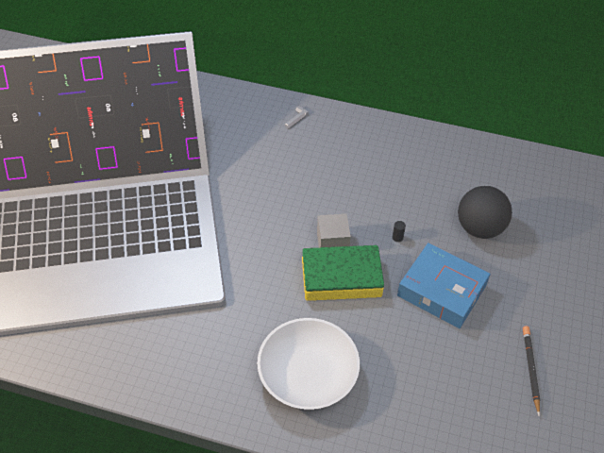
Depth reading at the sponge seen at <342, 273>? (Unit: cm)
approximately 96.4cm

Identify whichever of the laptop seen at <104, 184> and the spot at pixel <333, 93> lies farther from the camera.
the spot at pixel <333, 93>

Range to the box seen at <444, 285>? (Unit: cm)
approximately 95.4cm

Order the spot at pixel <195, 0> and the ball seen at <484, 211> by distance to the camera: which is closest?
the ball seen at <484, 211>

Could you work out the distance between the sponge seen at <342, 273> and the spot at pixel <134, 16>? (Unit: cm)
approximately 164.8cm

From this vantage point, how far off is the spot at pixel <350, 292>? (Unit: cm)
approximately 96.0cm

